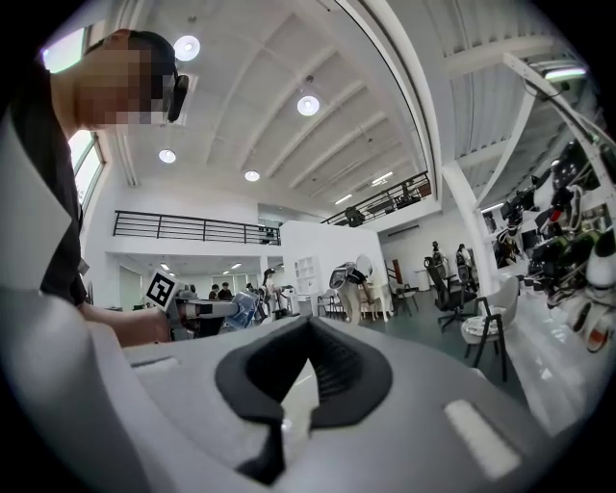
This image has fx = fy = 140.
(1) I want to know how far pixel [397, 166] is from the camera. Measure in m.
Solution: 6.43
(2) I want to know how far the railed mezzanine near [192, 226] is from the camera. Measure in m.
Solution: 4.40
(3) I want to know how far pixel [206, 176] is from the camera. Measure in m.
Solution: 5.04
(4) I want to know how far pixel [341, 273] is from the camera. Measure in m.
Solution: 2.72
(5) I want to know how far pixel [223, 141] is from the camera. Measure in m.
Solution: 4.37
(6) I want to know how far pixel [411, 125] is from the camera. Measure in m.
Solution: 3.33
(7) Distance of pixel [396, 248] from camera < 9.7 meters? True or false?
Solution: true
